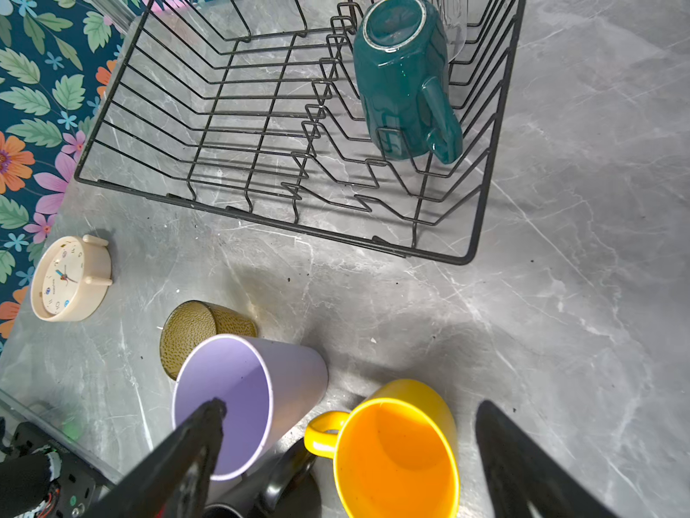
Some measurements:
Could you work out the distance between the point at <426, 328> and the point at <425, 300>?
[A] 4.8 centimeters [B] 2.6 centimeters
[B] 2.6 centimeters
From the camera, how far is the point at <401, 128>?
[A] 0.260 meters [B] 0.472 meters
[A] 0.260 meters
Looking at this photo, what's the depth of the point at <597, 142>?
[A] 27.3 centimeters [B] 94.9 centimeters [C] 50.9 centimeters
[A] 27.3 centimeters
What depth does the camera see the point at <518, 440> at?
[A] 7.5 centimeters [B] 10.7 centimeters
[A] 7.5 centimeters
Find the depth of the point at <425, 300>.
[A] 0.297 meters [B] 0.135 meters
[A] 0.297 meters
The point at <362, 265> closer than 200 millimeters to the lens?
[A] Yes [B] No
[B] No
